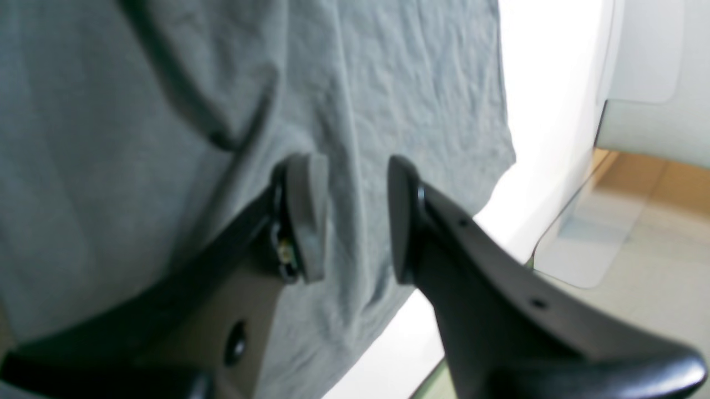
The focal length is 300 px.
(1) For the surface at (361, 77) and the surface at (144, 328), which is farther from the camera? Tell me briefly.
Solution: That would be the surface at (361, 77).
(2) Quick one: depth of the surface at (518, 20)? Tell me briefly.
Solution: About 294 mm.
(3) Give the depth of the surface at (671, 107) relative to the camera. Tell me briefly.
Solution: About 509 mm.
